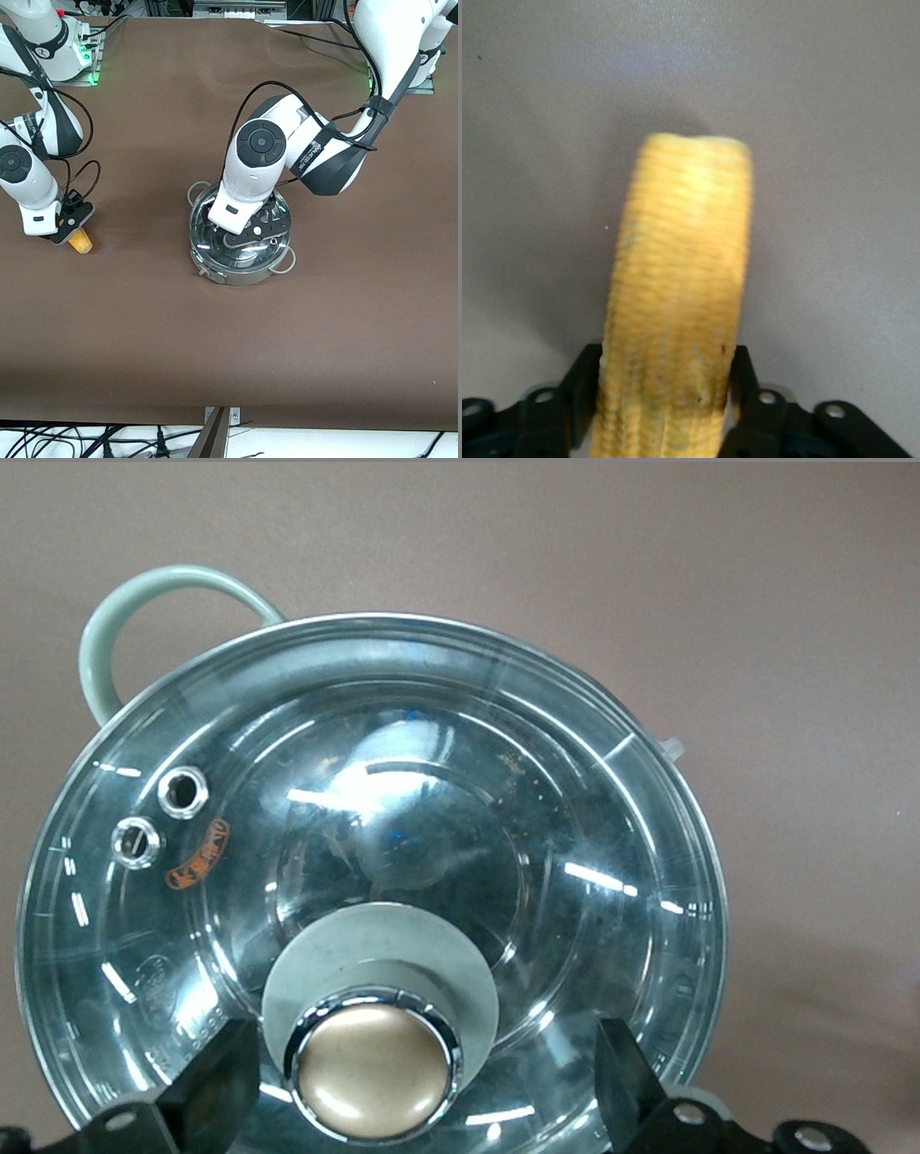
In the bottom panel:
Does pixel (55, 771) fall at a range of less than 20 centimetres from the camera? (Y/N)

N.

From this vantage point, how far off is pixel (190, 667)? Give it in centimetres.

About 17.5 centimetres.

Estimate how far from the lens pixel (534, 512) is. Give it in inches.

About 12.2 inches.

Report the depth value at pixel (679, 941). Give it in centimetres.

About 20.4 centimetres.

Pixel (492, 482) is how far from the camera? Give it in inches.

About 12.0 inches.

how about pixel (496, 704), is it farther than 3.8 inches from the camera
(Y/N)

Y.

